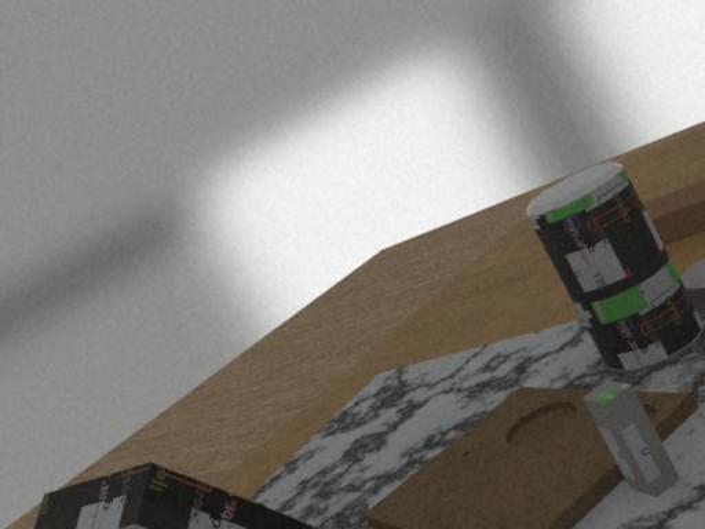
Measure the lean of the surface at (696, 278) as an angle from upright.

90°.

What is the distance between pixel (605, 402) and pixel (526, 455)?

11 centimetres.

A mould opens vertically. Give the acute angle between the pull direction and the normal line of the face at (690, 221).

90°.

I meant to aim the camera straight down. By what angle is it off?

83°.

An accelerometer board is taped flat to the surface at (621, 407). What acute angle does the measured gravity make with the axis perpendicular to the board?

90°.

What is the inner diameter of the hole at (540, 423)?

5 centimetres.

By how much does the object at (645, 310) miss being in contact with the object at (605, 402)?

12 centimetres.

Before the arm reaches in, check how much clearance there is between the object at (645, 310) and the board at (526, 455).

3 centimetres.

